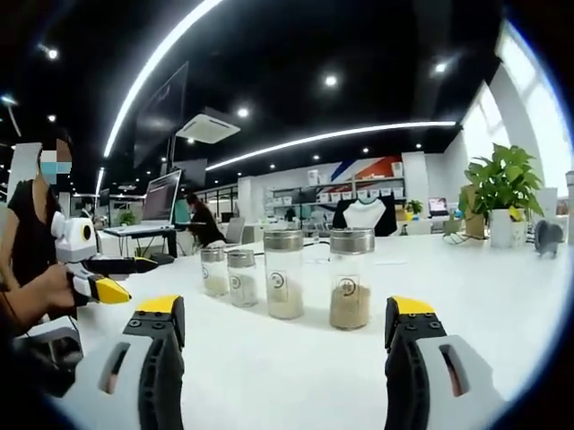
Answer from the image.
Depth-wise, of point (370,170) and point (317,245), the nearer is point (317,245).
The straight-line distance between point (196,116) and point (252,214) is 11.6 ft.
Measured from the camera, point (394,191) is 13.9 ft away.
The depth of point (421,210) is 8.3 ft.
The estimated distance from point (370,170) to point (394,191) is 3.0 ft.
